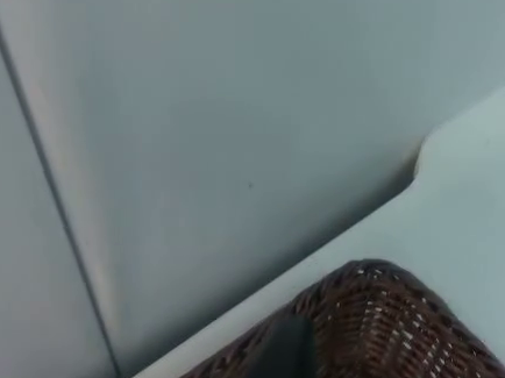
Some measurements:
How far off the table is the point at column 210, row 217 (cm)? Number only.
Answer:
6.5
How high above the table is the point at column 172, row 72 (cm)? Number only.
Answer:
20.0
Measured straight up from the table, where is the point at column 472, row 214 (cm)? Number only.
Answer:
0.0
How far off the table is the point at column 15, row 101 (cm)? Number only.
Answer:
22.1
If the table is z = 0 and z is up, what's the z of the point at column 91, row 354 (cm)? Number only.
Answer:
0.0
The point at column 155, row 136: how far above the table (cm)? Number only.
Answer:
16.3
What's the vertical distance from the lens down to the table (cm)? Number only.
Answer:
43.9
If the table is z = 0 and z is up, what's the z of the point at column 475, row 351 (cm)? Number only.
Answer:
6.4
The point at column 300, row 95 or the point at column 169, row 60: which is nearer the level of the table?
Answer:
point at column 300, row 95
